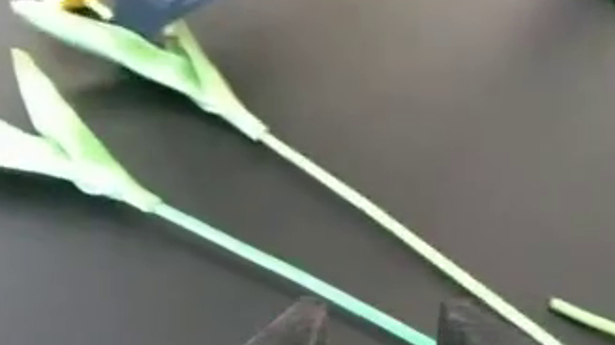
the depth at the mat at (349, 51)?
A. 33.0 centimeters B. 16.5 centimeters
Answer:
A.
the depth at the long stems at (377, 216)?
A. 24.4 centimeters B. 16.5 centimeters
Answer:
A.
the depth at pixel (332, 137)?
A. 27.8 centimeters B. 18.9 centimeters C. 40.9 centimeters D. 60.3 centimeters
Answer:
A.
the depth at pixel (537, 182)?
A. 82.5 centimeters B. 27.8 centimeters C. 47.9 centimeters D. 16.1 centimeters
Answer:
B.
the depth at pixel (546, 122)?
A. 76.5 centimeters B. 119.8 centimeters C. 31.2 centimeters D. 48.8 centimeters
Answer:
C.
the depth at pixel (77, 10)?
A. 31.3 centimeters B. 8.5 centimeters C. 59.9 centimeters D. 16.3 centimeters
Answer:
A.
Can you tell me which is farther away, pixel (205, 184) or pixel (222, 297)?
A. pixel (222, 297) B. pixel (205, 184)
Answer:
B.
